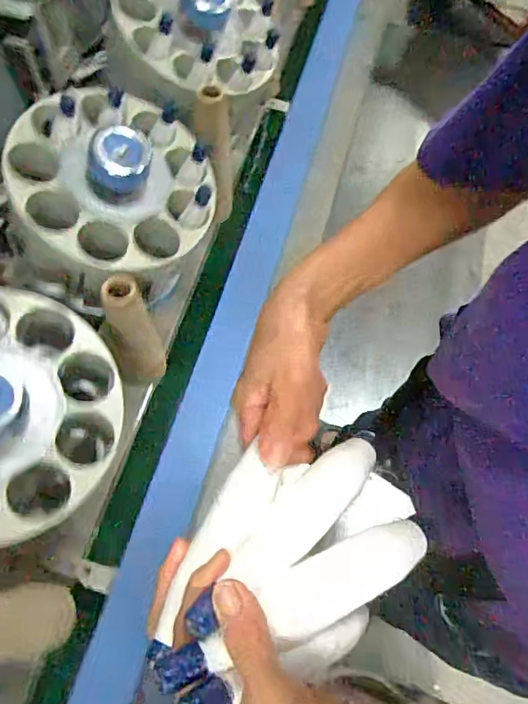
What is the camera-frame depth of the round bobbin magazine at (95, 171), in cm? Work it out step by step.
Edges: (3, 181), (216, 183)
Real span across the view ≈ 26.4 cm
Apparent span = sqrt((216 - 3)^2 + (183 - 181)^2) = 213 px
Focal length ≈ 500 px
Distance from the camera = focal length * real span / apparent span = 500 * 26.4 / 213 = 62.0 cm
